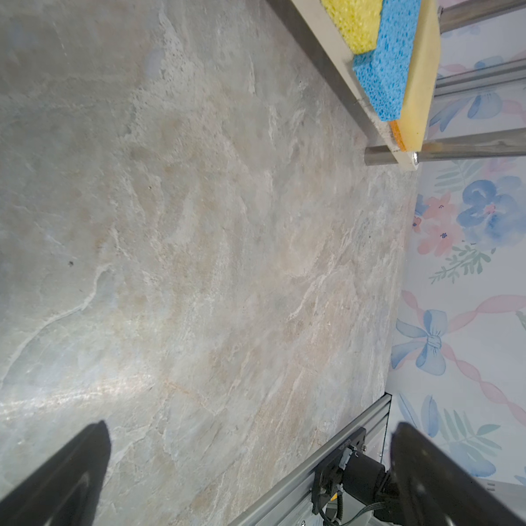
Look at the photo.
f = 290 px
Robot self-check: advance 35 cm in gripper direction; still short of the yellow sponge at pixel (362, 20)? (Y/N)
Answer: N.
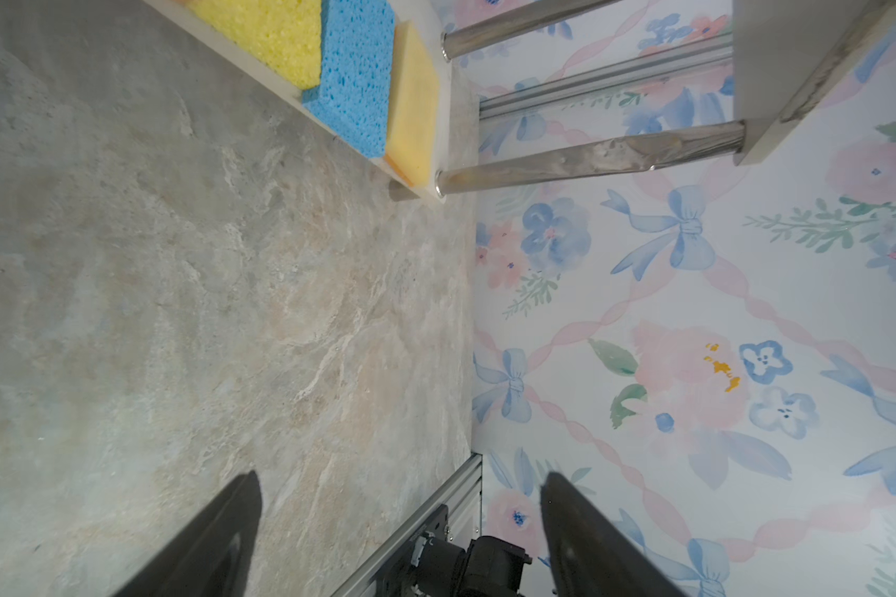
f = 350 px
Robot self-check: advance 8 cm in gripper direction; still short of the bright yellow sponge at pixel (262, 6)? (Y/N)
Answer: Y.
